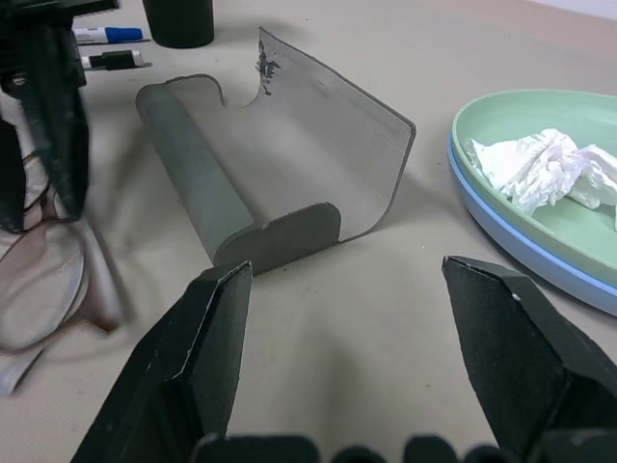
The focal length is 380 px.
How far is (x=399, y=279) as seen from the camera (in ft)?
0.54

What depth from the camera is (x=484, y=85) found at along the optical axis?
1.057 feet

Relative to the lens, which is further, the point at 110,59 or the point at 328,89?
the point at 110,59

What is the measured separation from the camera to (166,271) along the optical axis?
0.533 feet

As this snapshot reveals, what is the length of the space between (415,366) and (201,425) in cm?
9.3

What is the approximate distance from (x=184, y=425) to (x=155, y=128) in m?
0.17

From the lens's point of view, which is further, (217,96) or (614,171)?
(217,96)

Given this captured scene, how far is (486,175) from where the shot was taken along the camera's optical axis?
18.4 cm

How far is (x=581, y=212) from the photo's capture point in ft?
0.60

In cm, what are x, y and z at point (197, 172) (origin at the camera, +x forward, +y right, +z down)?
(16.8, -4.7, -2.7)

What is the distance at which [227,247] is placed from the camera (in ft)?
0.47

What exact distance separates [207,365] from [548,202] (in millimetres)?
172

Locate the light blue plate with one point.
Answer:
(539, 260)

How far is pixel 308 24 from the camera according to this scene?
16.75 inches

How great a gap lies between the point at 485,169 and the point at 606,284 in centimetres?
7.3

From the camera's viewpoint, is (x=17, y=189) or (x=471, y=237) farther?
(x=471, y=237)

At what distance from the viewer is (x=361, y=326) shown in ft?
0.48

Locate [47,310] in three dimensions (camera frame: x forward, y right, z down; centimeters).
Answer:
(14.6, -9.9, 3.0)
